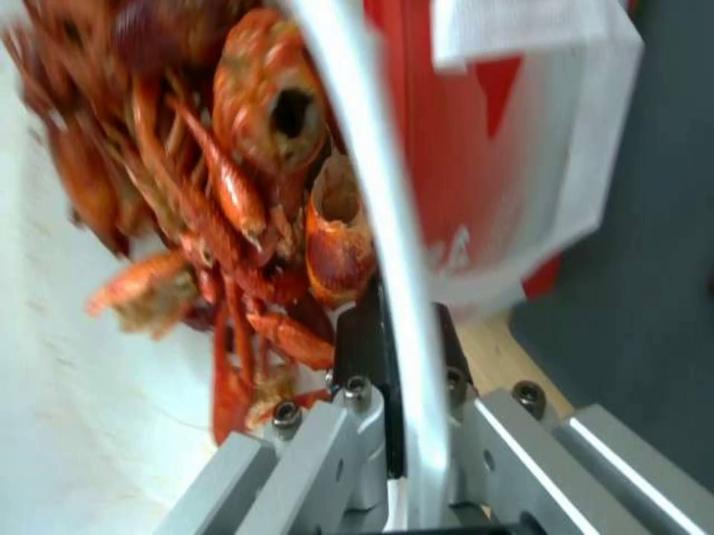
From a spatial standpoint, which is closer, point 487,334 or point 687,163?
point 687,163

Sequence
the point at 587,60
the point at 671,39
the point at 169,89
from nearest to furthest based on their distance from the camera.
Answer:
the point at 169,89 → the point at 587,60 → the point at 671,39

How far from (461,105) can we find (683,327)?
296 millimetres

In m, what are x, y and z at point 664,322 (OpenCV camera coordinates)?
(0.290, 0.035, 0.343)

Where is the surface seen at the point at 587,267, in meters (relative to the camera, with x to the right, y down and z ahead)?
(0.251, -0.004, 0.395)

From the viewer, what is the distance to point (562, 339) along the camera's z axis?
0.435m

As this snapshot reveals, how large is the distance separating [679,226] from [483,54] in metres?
0.266

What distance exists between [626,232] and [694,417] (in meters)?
0.137

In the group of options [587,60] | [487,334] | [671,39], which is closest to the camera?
[587,60]

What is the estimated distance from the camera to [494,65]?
0.189 m

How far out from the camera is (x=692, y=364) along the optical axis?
0.330 meters

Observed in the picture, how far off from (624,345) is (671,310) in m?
0.052

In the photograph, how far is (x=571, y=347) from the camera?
16.78 inches

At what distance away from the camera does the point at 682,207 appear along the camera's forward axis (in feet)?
1.045

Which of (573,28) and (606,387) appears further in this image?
(606,387)

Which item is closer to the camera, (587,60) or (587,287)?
(587,60)

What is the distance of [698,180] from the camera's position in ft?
1.007

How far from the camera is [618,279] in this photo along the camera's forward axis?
37.2 cm

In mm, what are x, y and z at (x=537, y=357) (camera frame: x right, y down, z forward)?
(232, 82, 469)

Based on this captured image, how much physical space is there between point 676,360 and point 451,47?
0.330m

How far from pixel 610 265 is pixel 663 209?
2.44 inches

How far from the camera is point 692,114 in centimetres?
30.4

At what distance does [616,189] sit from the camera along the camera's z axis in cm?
35.9
